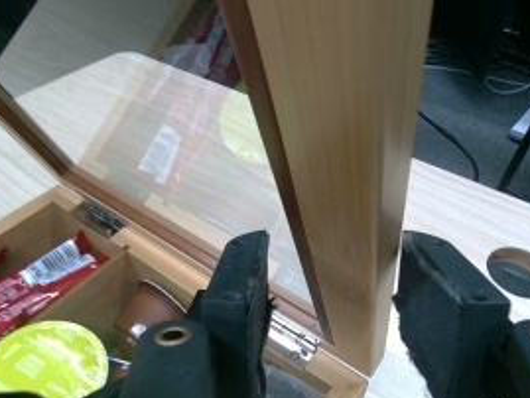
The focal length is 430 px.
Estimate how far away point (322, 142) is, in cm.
7.0
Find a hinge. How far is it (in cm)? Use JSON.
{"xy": [292, 341], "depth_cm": 19.9}
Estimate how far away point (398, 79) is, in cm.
6.0
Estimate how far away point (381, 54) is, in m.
0.055
